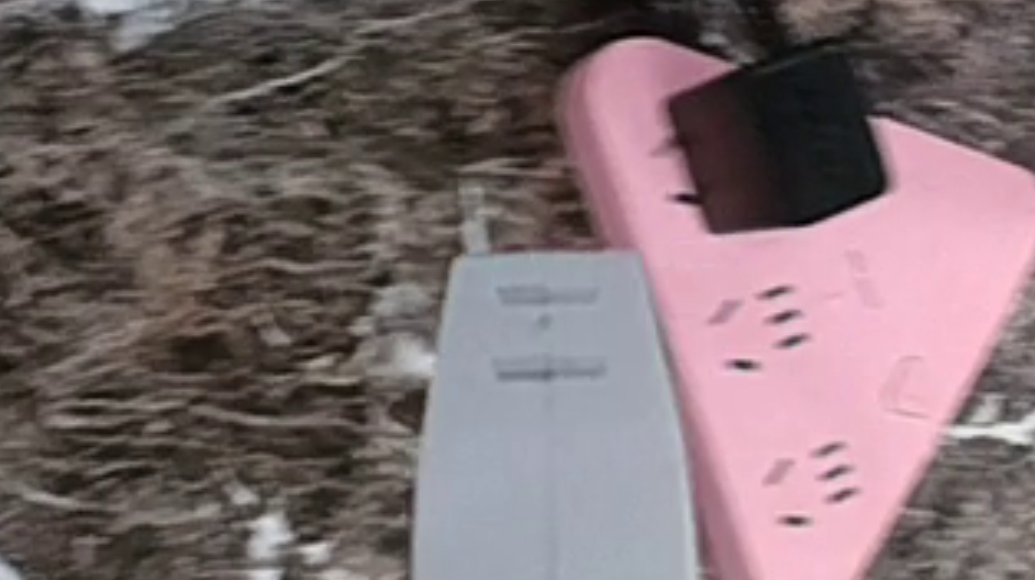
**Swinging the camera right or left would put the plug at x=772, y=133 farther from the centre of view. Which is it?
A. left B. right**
A. left

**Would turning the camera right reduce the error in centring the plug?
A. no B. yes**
B. yes

